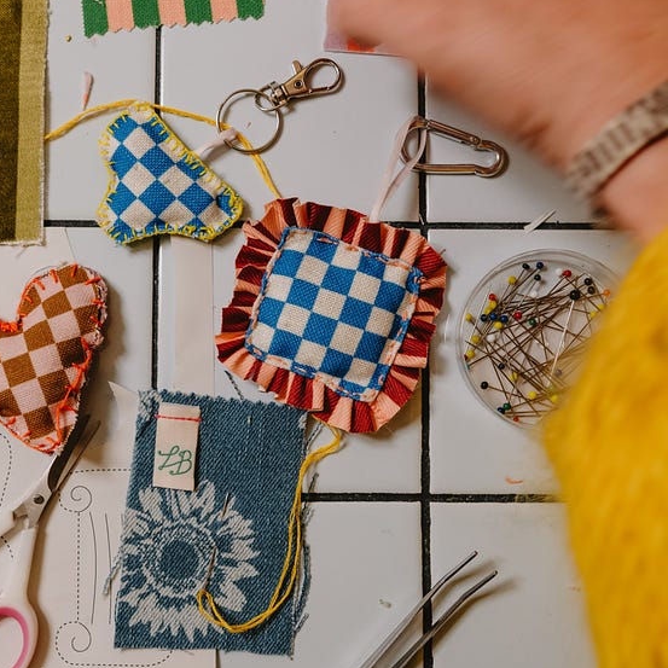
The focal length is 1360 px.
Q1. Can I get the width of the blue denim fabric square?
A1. Somewhere near 7.5 centimeters.

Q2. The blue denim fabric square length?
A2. Probably 11.6 centimeters.

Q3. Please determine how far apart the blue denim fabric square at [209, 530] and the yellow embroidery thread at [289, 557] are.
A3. Straight line: 3.8 centimeters.

